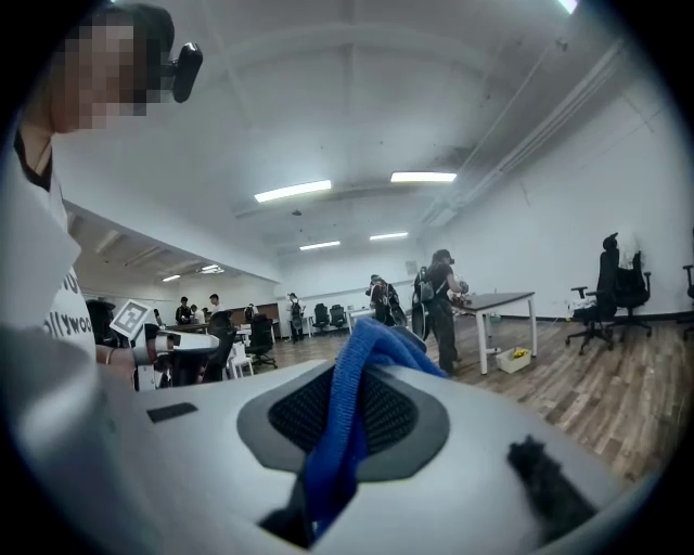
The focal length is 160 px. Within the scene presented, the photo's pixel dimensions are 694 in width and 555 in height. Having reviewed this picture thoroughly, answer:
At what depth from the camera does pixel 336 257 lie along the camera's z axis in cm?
622.2

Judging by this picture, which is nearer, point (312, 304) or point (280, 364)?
point (280, 364)

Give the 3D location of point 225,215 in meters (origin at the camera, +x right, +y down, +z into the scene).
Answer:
(-2.831, -1.470, 3.053)

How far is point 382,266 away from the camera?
20.506 feet

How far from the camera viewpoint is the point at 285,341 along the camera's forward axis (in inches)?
203.65

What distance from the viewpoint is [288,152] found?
93.02 inches

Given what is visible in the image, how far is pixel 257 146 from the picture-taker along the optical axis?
2.082m

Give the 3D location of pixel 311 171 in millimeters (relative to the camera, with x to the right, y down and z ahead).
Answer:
(-755, -2172, 2895)

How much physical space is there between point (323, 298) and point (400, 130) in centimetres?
547.9

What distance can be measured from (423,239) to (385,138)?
450.1 centimetres

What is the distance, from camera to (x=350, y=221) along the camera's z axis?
4.872m

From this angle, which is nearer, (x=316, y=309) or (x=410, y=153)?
(x=410, y=153)

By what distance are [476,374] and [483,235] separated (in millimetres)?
3295

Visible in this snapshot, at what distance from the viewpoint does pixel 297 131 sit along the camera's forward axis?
6.694 feet

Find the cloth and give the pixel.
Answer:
[349, 423]

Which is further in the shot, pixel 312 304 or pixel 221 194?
pixel 312 304

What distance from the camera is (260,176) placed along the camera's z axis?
2.672m

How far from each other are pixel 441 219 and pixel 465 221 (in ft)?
2.215
